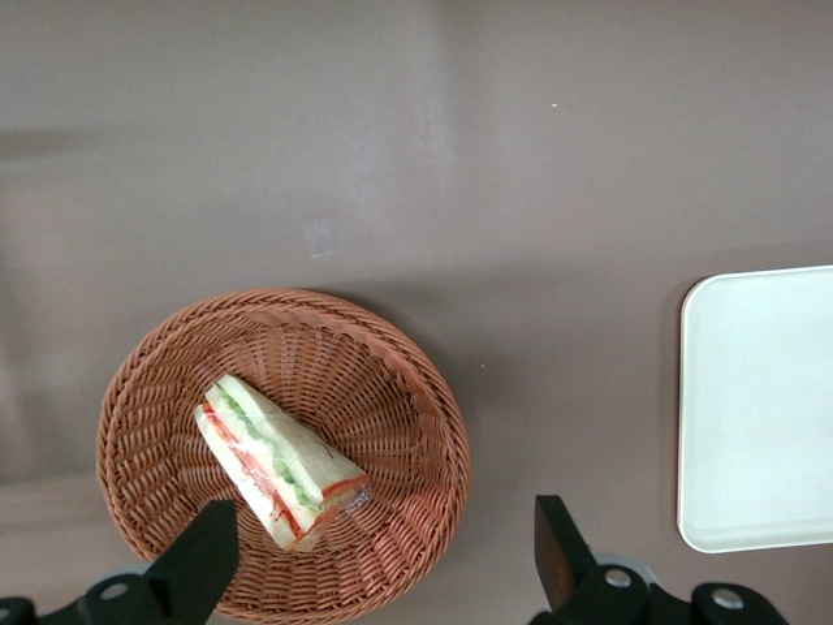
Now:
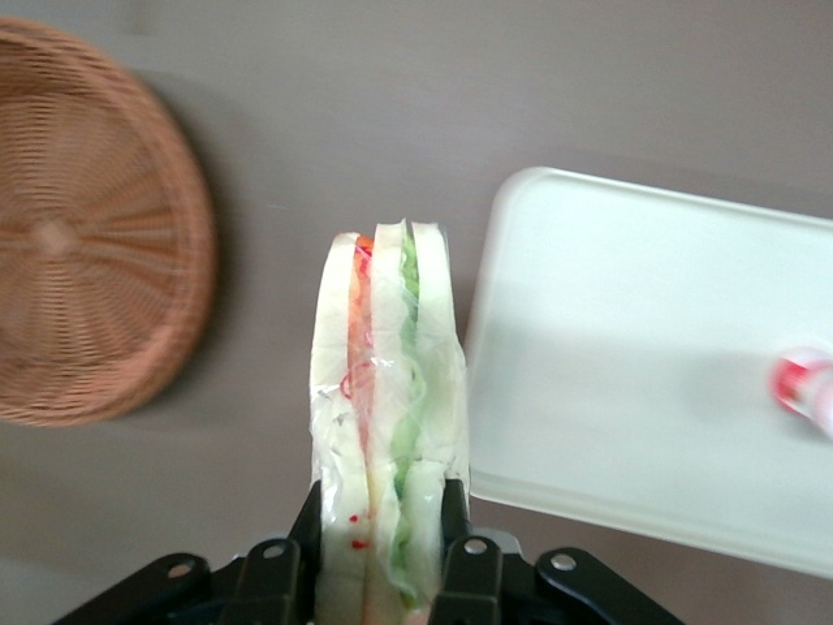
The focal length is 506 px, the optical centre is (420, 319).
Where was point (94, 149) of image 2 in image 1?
[314, 364]
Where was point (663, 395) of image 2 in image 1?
out of view
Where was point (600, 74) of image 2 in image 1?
[734, 187]
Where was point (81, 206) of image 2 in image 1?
[311, 415]
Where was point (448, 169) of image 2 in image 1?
[625, 295]
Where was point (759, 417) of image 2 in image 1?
out of view
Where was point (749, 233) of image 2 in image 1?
out of view
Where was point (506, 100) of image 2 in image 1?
[662, 227]
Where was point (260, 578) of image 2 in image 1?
on the gripper
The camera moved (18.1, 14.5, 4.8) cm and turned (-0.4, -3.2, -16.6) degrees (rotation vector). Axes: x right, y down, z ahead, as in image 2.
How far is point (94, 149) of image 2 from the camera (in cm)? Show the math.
Same point in image 1: (314, 364)
Lens distortion: small
With the camera's turn undone = (314, 364) rotated by (0.4, 3.2, 16.6) degrees = (335, 332)
Shift in x = 335 − 94 = 241 px
Pixels from centre = 335 − 420 = -85 px
Depth = (focal length × move right − pixels from centre × move ahead) / shift = (506 × 18.1 − (-85) × 4.8) / 241 = (9158.6 − (-408)) / 241 = 9566.6 / 241 = 39.7 cm
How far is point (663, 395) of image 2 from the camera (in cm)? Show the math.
Same point in image 1: out of view, so can't triangulate
Depth by eye ≈ 39.3 cm
